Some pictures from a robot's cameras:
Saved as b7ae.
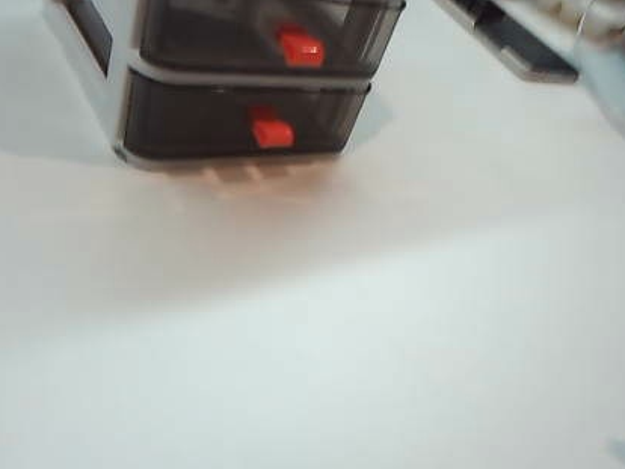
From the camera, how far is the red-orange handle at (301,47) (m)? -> In this image, the depth of the red-orange handle at (301,47) is roughly 0.315 metres.
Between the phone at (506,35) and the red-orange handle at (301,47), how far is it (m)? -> Straight-line distance, the red-orange handle at (301,47) to the phone at (506,35): 0.393 metres.
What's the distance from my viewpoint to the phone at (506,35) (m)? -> The range from the camera to the phone at (506,35) is 0.643 metres.
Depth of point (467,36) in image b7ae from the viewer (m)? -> The scene depth at point (467,36) in image b7ae is 0.641 metres.
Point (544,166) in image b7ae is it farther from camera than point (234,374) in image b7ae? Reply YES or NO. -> YES
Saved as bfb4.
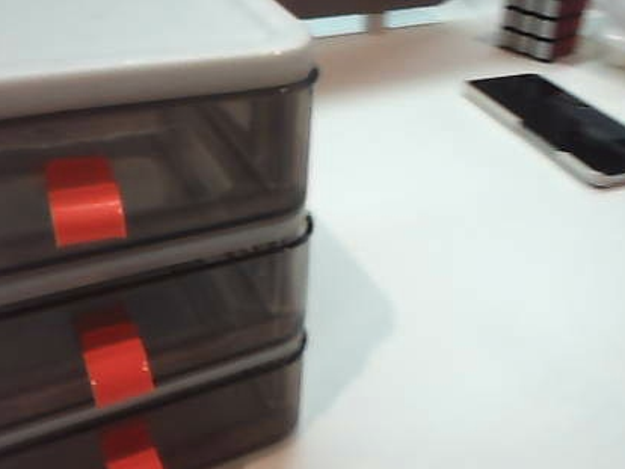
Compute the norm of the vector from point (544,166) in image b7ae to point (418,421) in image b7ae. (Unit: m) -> Measured point to point, point (544,166) in image b7ae and point (418,421) in image b7ae are 0.273 metres apart.
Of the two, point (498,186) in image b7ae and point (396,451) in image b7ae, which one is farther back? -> Of point (498,186) in image b7ae and point (396,451) in image b7ae, the one sitting further away is point (498,186) in image b7ae.
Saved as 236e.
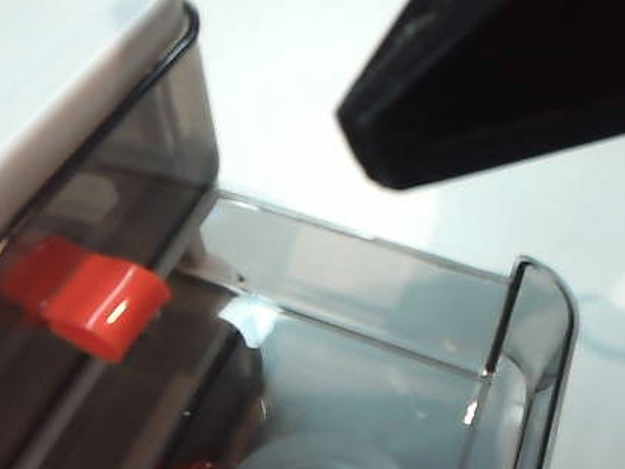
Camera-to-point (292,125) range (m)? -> Looking through the camera, point (292,125) is about 0.343 metres away.
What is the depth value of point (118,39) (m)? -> Point (118,39) lies at roughly 0.123 metres from the camera.
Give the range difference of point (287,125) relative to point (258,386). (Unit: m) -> The front-to-back separation from point (258,386) back to point (287,125) is 0.096 metres.
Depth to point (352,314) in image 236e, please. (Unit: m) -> The distance between the lens and point (352,314) in image 236e is 0.268 metres.
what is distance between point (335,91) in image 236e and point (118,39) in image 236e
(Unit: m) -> The direct distance between point (335,91) in image 236e and point (118,39) in image 236e works out to 0.245 metres.
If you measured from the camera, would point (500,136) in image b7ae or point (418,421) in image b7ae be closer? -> In the comparison between point (500,136) in image b7ae and point (418,421) in image b7ae, the closer to the camera is point (418,421) in image b7ae.
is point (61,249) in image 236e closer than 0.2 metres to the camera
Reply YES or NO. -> YES
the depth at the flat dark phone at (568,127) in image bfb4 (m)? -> From the lens, the flat dark phone at (568,127) in image bfb4 is about 0.485 metres away.
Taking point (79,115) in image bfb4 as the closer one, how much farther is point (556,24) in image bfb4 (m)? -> The depth gap between point (79,115) in image bfb4 and the farther point (556,24) in image bfb4 is 0.439 metres.
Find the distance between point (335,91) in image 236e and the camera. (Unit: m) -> The depth of point (335,91) in image 236e is 0.360 metres.
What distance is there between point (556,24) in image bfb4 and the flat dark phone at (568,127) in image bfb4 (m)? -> Going straight from point (556,24) in image bfb4 to the flat dark phone at (568,127) in image bfb4 covers 0.163 metres.
